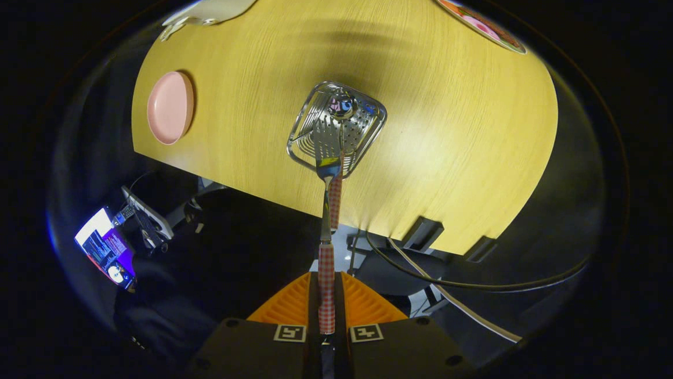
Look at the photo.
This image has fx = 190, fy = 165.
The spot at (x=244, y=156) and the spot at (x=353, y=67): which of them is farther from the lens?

The spot at (x=244, y=156)

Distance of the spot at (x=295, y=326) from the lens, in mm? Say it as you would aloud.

Sixty-one millimetres

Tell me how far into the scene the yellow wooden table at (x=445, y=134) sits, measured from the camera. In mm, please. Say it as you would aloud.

Two hundred twenty-seven millimetres

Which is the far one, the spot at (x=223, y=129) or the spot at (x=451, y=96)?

The spot at (x=223, y=129)

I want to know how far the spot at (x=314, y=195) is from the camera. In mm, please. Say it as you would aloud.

Three hundred thirty millimetres

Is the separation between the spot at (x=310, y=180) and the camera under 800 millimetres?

Yes

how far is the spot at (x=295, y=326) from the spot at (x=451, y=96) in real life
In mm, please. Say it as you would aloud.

Three hundred nine millimetres

